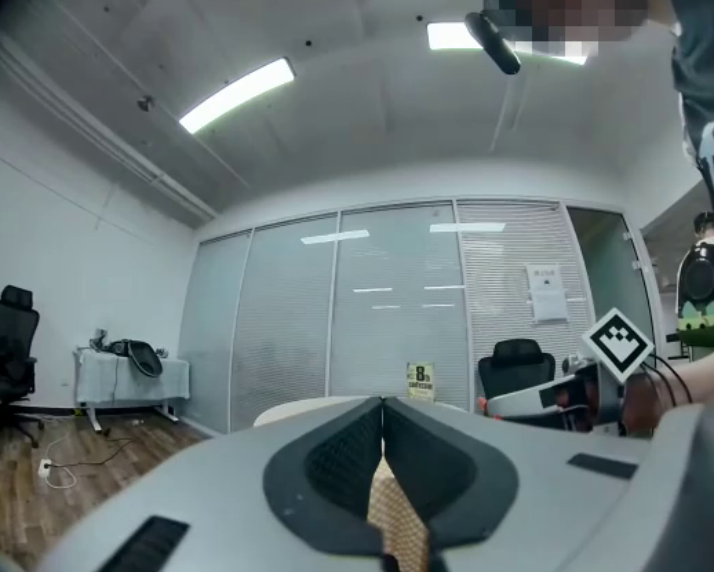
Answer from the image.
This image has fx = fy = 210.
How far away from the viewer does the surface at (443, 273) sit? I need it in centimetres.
The camera is 157.4 centimetres from the surface at (443, 273).
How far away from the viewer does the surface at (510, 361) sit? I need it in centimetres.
The camera is 111.1 centimetres from the surface at (510, 361).
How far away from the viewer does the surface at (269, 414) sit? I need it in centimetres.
The camera is 84.0 centimetres from the surface at (269, 414).
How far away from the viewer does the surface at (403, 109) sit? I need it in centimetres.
The camera is 195.2 centimetres from the surface at (403, 109).
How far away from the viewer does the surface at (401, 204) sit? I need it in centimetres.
The camera is 186.7 centimetres from the surface at (401, 204).
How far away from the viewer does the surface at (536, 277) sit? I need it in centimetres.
The camera is 132.6 centimetres from the surface at (536, 277).
